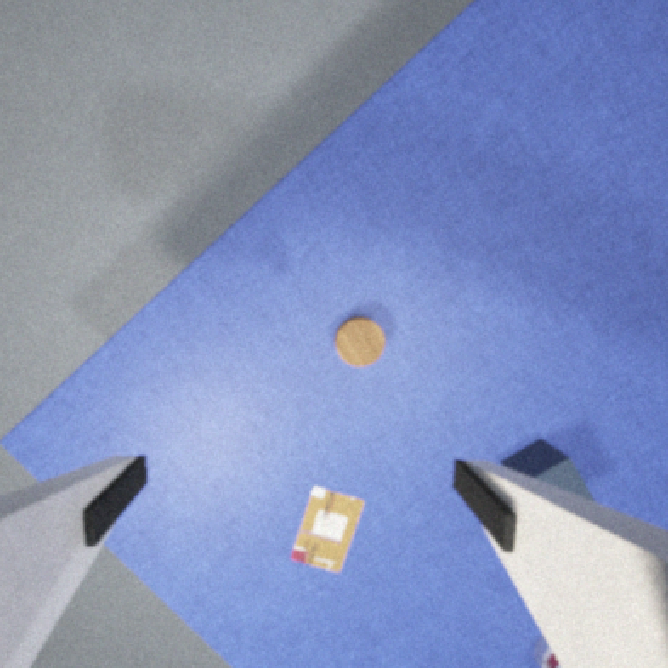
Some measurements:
Checking: how far is the block seen at (548, 468) from my camera right now? (in cm) Leave out the unit.
36.9
Checking: how far is the cylinder seen at (359, 340) from my camera right now? (in cm) Leave out the unit.
36.6
Checking: how far is the card seen at (327, 529) from my camera right now? (in cm) Leave out the unit.
41.0
Checking: how far is the surface at (167, 89) from my camera right now? (in cm) Leave out the unit.
109.3
Checking: how far is the surface at (118, 147) from my camera right now? (in cm) Leave out the unit.
110.1
Checking: how far is the surface at (126, 70) from my camera right now? (in cm) Leave out the unit.
108.1
